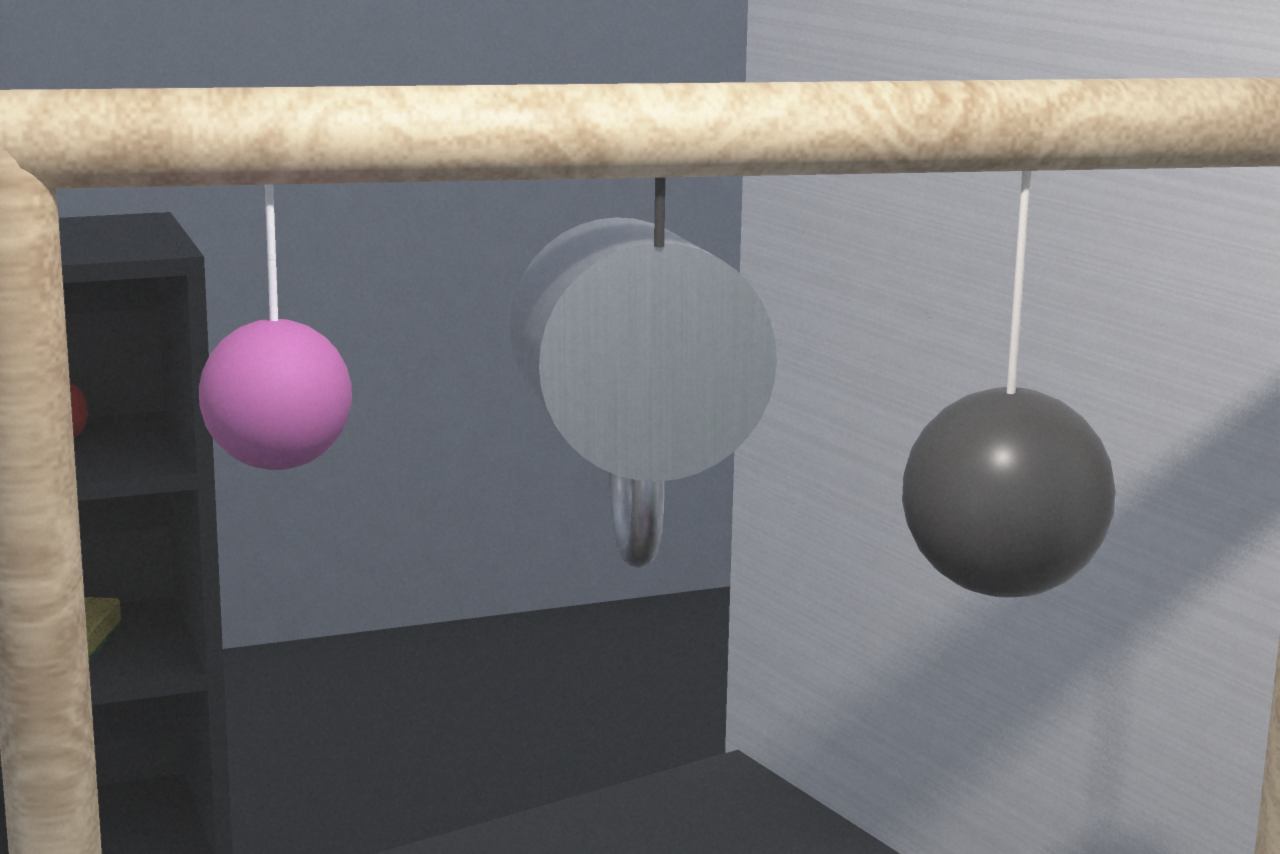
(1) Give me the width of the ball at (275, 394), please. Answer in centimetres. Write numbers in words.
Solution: Four centimetres.
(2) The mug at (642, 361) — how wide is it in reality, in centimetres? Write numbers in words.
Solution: Seven centimetres.
